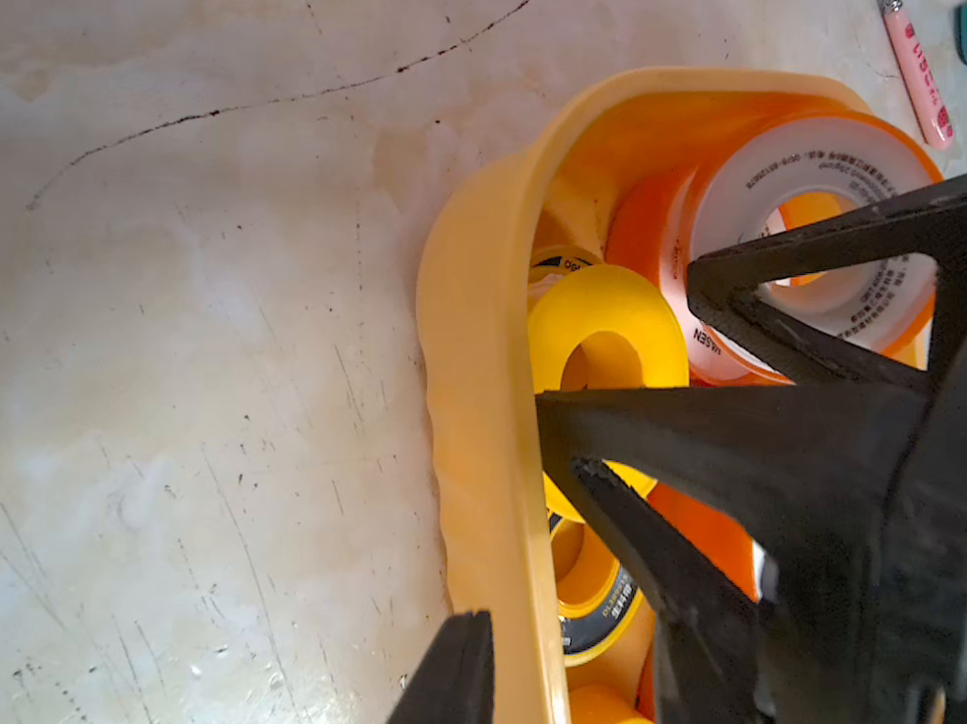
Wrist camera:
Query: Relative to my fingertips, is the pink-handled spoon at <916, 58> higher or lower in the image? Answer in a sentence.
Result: The pink-handled spoon at <916, 58> is higher in the image.
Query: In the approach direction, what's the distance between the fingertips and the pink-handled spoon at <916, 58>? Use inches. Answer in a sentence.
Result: For the fingertips to be even with the pink-handled spoon at <916, 58>, the arm must advance 11.6 inches.
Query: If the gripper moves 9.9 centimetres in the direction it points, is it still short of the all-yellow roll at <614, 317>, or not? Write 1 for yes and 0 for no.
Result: 0
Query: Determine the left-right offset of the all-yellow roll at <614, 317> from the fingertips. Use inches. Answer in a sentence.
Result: The left/right gap between the gripper fingers and the all-yellow roll at <614, 317> measures 0.5 inches right.
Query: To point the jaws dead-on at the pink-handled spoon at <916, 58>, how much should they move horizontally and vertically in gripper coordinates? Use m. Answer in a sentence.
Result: The alignment correction needed for the pink-handled spoon at <916, 58> in the gripper's own frame is 0.187 metres right and 0.030 metres up.
